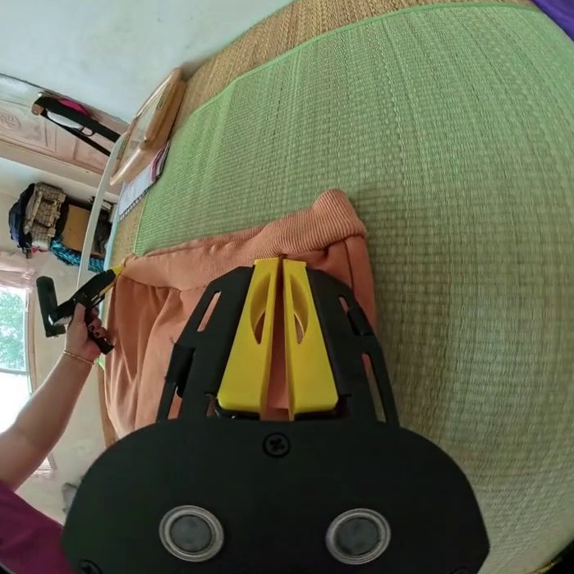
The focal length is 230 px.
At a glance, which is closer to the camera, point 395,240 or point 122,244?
point 395,240

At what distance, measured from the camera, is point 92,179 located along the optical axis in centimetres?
127.1

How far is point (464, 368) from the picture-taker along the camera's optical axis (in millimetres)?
128

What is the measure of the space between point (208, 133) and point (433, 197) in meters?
0.414

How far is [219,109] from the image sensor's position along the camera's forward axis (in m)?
0.355

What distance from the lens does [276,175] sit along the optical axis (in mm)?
251

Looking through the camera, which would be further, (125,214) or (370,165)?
(125,214)

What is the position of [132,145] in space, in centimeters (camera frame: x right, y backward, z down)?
(-51.2, -56.2, -45.6)

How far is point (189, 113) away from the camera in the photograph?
44.5cm

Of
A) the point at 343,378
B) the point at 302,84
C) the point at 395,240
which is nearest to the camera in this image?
the point at 343,378

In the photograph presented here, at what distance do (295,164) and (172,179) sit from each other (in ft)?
1.113

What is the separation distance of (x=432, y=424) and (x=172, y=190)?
0.542 meters

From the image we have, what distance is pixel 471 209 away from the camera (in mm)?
133

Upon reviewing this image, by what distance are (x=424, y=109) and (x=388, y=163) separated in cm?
7.1

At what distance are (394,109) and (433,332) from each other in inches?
8.16

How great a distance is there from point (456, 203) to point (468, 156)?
4.5cm

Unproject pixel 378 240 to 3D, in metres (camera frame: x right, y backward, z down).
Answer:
(0.074, -0.176, -0.037)

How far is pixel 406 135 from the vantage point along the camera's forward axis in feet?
0.537

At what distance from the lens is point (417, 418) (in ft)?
0.461

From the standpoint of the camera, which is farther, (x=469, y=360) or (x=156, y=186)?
(x=156, y=186)

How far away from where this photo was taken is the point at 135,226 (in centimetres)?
54.1

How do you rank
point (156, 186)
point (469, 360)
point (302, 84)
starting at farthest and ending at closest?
point (156, 186)
point (302, 84)
point (469, 360)

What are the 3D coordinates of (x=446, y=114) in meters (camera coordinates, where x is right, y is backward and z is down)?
(0.147, -0.140, -0.151)
